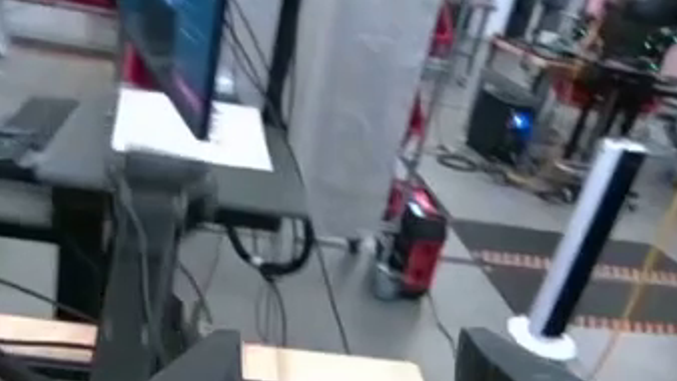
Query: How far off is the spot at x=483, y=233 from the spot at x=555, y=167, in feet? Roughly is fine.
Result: 5
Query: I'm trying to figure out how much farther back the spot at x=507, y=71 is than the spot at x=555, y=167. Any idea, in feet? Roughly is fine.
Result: 3
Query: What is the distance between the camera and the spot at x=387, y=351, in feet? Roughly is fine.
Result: 8
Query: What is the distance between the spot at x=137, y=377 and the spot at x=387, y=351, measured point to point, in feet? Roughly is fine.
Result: 7
